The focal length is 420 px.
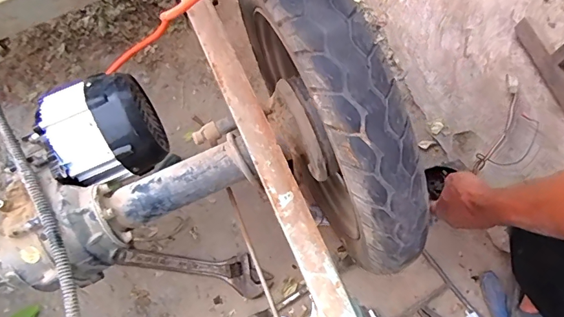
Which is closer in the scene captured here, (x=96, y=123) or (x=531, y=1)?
(x=96, y=123)

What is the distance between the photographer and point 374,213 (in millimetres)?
391

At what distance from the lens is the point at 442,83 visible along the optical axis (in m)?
0.778

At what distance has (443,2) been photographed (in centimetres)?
81.5

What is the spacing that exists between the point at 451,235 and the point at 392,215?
372 mm

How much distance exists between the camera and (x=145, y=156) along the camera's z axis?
577mm

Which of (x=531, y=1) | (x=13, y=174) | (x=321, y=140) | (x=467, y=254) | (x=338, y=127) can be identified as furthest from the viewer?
(x=531, y=1)

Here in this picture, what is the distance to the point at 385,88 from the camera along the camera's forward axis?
36.1 cm

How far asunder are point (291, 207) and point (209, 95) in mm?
513

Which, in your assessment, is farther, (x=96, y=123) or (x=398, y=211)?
(x=96, y=123)

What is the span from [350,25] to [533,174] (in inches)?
19.04

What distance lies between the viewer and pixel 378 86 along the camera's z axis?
1.183ft

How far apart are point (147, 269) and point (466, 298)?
54.4cm

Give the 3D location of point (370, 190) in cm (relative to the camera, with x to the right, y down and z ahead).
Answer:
(8.2, 3.0, 38.0)

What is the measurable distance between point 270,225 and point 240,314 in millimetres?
158

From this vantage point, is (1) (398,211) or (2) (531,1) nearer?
(1) (398,211)

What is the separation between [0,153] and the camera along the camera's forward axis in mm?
869

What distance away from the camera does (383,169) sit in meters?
0.367

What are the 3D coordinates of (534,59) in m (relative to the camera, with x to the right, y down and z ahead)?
(0.431, -0.166, 0.706)

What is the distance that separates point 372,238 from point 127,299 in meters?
0.504

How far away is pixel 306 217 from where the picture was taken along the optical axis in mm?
389

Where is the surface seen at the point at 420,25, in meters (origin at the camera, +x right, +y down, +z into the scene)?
(0.270, -0.255, 0.827)

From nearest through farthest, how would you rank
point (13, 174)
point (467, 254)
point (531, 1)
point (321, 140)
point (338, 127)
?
point (338, 127), point (321, 140), point (13, 174), point (467, 254), point (531, 1)
